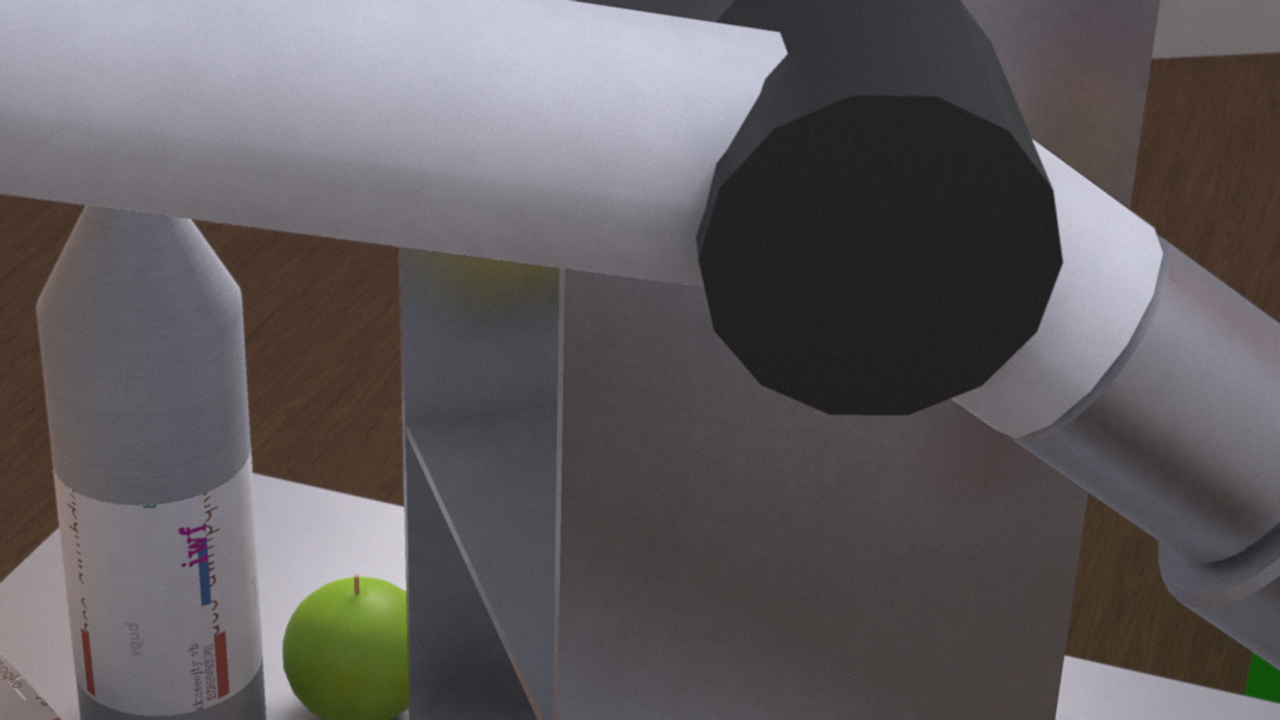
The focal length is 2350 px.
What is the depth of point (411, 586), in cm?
101.6
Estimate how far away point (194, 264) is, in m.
1.005
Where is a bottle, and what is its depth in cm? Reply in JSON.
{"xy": [153, 471], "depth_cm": 102.1}
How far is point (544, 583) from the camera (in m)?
0.878
